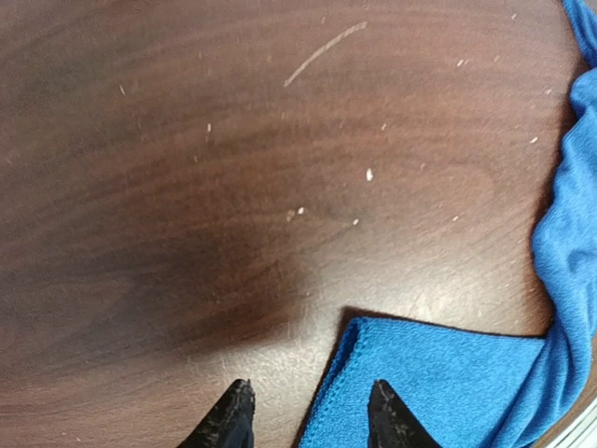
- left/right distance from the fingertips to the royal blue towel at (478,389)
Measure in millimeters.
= 102 right
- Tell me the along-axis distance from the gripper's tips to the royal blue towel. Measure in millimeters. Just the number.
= 40
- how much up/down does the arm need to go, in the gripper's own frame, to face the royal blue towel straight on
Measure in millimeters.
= 62 down
